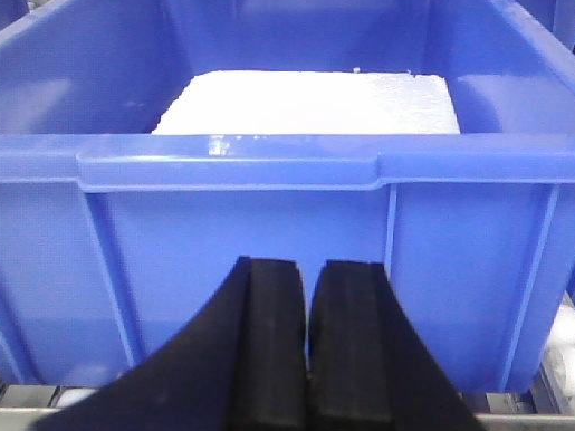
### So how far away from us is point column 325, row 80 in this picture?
20.6 inches.

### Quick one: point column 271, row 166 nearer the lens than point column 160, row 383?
No.

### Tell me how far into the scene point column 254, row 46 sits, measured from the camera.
25.8 inches.

